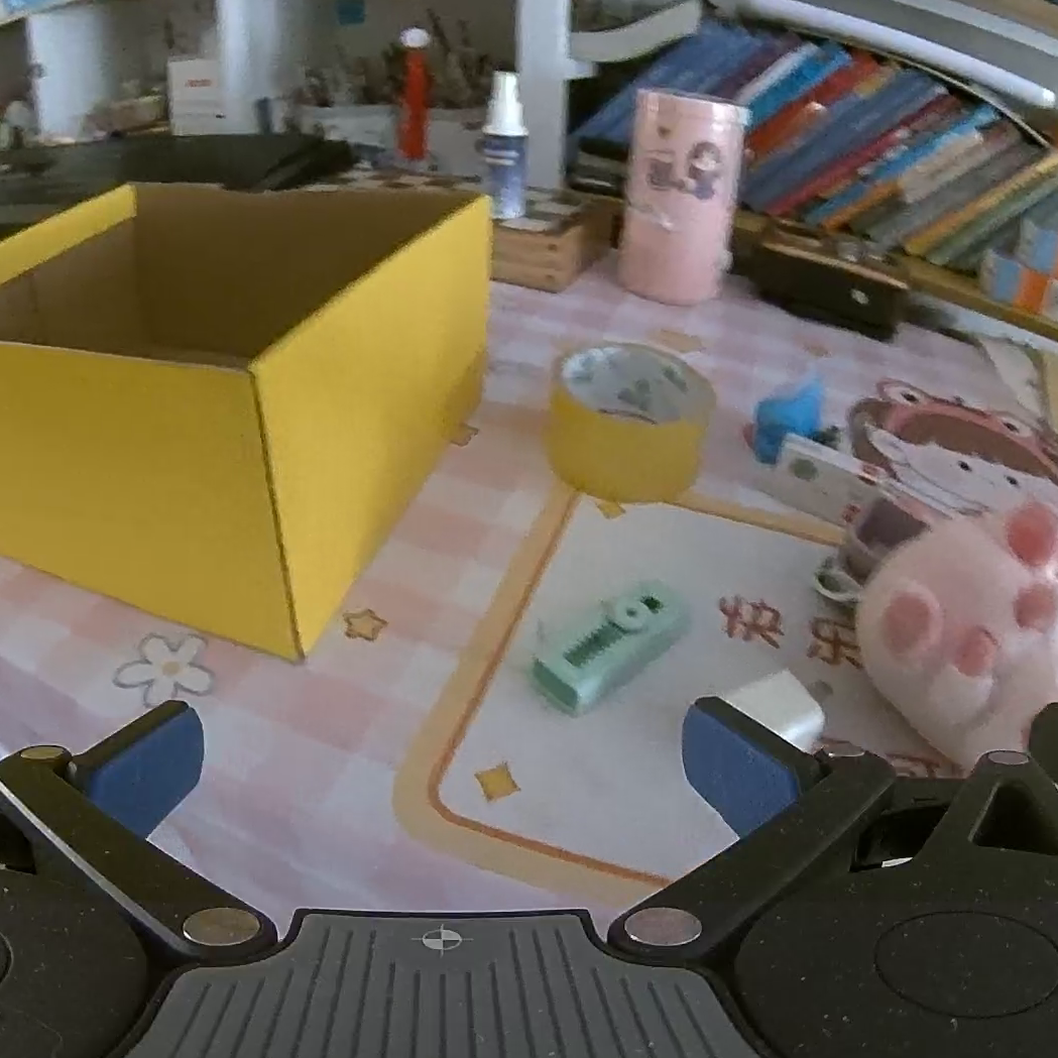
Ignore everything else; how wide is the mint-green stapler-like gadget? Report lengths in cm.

2.9cm

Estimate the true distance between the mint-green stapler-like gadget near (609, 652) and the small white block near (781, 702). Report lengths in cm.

6.2cm

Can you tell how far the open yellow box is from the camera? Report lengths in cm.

20.3cm

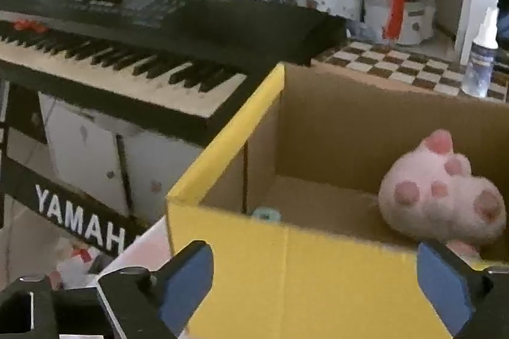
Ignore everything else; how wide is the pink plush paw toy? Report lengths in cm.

9.9cm

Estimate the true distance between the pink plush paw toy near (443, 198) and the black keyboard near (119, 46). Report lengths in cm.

57.7cm

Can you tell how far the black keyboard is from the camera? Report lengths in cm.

68.6cm

